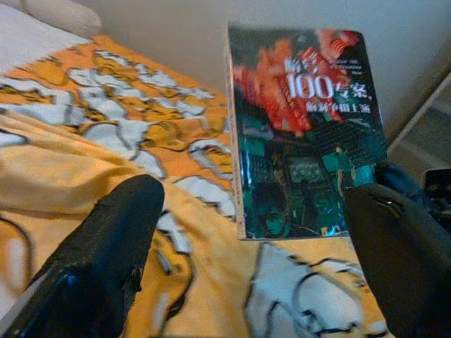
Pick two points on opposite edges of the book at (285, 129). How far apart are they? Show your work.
Actual span ≈ 14.4 cm
Edge pixels: (231, 133), (382, 124)
Span in the image = sqrt((382 - 231)^2 + (133 - 124)^2) = 151 px
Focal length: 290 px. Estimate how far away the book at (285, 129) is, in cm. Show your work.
Distance from the camera = focal length * actual span / span in the image = 290 * 14.4 / 151 = 27.7 cm
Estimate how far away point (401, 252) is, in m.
0.07
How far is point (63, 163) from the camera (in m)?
0.35
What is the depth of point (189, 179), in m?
0.59
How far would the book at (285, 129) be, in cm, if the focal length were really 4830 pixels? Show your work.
Distance from the camera = focal length * actual span / span in the image = 4830 * 14.4 / 151 = 460.6 cm
